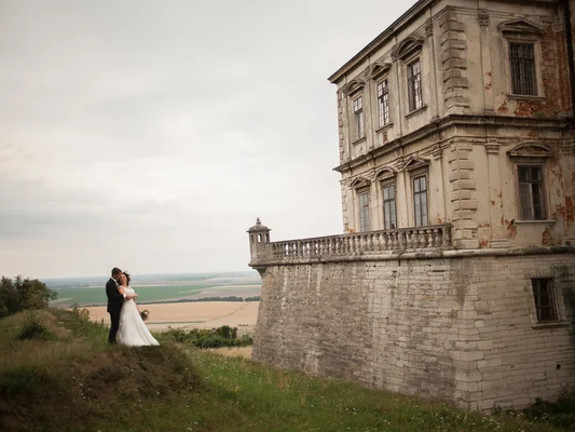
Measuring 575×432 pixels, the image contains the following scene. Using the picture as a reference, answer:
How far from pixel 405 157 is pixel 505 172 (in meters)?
4.06

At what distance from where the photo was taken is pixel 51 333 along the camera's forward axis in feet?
49.0

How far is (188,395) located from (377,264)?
1012 cm

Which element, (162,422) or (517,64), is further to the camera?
(517,64)

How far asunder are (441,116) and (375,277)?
6.25 meters

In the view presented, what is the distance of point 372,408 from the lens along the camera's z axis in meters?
14.3

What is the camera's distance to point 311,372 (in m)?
23.8

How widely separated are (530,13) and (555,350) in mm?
11394

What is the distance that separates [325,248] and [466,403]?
31.1ft

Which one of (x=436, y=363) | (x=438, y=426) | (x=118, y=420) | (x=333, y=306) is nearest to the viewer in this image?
(x=118, y=420)

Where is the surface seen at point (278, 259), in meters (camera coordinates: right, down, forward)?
(-0.44, 2.21, 27.76)

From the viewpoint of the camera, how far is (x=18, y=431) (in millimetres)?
9315

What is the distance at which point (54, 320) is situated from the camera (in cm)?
2085

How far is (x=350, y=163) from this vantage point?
84.9ft

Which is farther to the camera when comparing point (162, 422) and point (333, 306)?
point (333, 306)

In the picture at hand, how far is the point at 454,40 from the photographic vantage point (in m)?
18.0

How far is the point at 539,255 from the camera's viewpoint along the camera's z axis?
1797 cm

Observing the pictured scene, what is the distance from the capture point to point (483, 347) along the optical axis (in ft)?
54.2

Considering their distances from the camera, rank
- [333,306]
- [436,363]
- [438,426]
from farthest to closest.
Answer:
[333,306], [436,363], [438,426]

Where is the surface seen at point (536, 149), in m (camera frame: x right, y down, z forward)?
(8.42, -2.24, 18.68)

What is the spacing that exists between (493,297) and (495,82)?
7.18m

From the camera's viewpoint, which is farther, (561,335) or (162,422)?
(561,335)

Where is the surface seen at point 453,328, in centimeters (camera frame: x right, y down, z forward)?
(508, 345, 1687)
